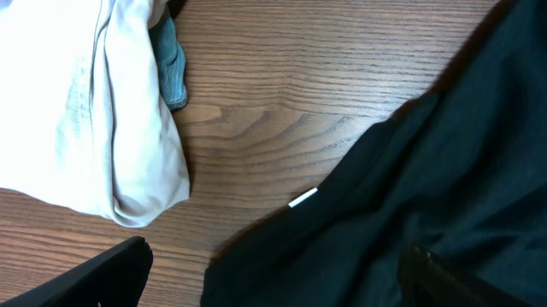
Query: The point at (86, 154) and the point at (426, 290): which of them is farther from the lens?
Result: I think the point at (86, 154).
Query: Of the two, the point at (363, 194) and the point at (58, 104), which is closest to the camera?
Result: The point at (58, 104) is nearer.
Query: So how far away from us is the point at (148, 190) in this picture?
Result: It's about 20.2 centimetres away.
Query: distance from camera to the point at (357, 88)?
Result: Around 21.3 centimetres.
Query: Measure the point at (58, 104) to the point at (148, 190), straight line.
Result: It comes to 7.9 centimetres.
